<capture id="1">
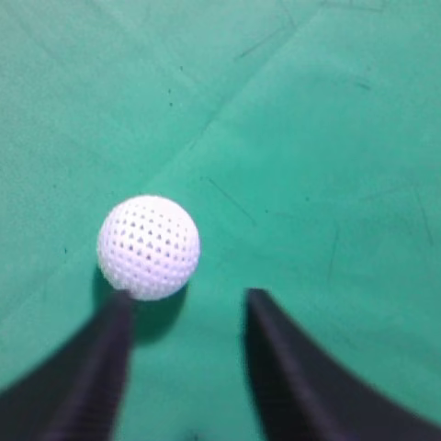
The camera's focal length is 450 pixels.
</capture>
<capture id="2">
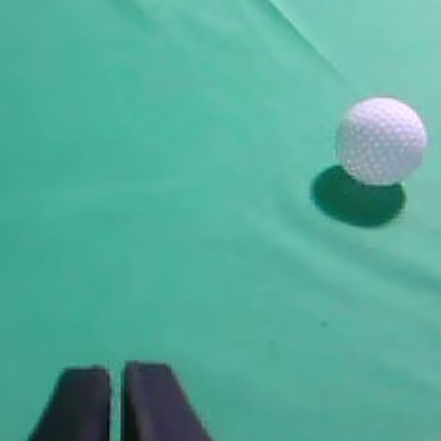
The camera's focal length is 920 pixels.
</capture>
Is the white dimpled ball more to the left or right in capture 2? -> Right.
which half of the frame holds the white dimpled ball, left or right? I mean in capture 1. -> Left.
